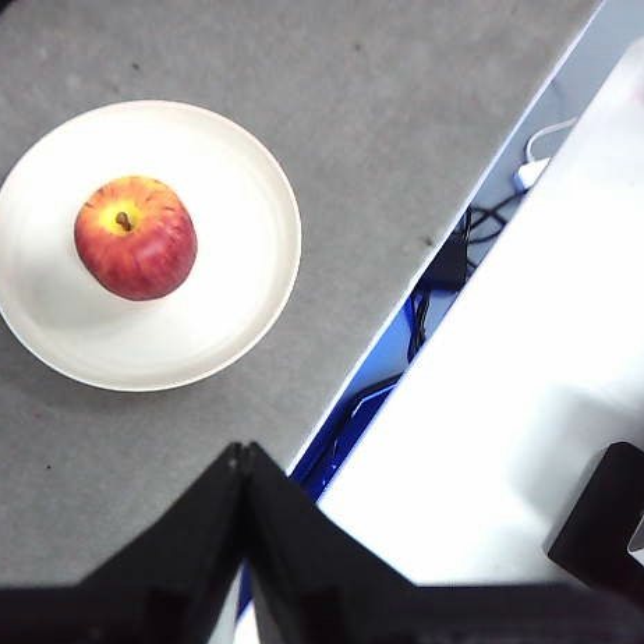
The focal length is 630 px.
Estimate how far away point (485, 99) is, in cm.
45.4
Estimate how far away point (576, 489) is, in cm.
37.9
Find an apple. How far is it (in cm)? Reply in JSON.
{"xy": [135, 233], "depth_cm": 36.1}
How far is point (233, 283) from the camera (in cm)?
41.0
